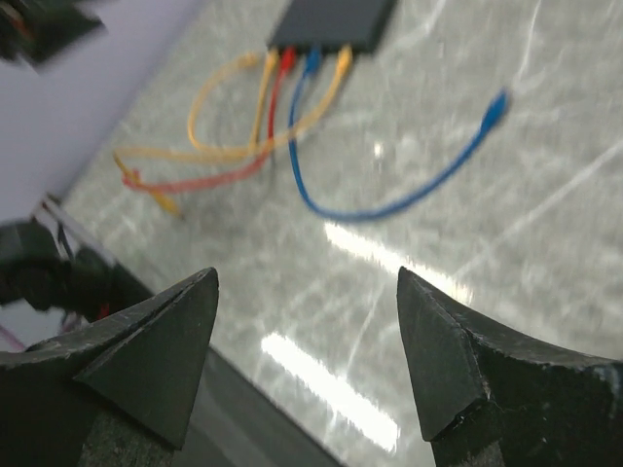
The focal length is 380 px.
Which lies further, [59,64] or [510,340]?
[59,64]

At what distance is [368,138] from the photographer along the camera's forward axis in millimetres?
427

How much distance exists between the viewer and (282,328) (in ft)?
1.257

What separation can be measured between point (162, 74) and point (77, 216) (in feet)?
0.934

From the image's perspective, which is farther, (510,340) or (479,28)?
(479,28)

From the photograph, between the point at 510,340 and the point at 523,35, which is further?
the point at 523,35

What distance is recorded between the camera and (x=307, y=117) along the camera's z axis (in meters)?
0.480

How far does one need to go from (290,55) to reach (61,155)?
0.462 metres

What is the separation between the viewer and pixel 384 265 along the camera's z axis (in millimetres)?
362

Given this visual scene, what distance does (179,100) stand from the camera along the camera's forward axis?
2.032 feet

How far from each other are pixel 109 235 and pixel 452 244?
1.584 ft

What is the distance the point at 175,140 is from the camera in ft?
1.908

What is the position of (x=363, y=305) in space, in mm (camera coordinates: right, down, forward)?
(41, 69, 356)

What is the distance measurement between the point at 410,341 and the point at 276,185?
1.165 ft

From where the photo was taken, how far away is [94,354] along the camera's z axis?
0.233ft

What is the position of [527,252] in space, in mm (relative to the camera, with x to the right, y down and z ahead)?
(171, 17, 313)

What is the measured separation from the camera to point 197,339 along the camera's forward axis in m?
0.124

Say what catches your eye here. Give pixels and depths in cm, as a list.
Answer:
- switch (331,19): 49.4 cm
